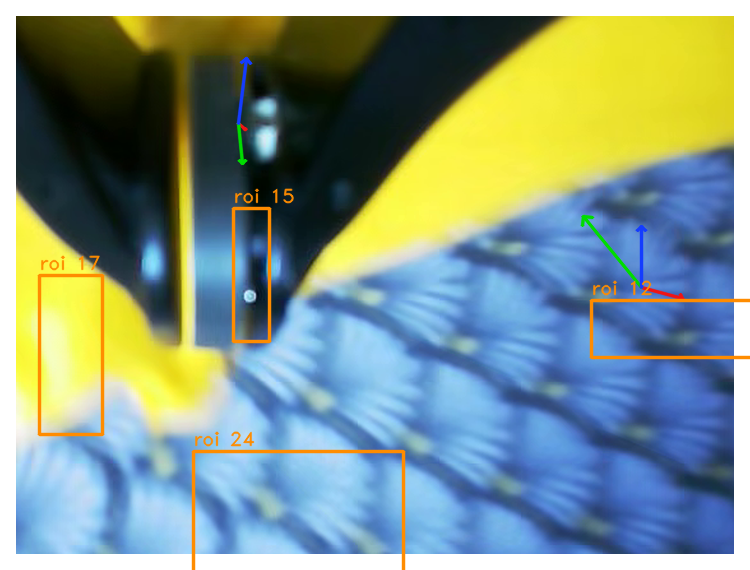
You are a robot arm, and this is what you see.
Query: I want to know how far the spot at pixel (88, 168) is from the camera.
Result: 7.2 centimeters
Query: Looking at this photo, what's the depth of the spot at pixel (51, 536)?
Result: 14.1 centimeters
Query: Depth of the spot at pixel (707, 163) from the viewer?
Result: 20.7 centimeters
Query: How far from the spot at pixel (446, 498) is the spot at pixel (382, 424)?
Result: 2.5 centimeters
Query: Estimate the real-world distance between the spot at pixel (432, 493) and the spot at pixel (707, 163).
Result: 11.1 centimeters
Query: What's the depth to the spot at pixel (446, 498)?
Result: 18.2 centimeters
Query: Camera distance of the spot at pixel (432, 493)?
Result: 18.0 centimeters
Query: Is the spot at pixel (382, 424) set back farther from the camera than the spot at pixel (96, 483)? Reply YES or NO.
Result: YES
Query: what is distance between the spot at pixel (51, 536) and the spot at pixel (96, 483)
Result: 1.5 centimeters
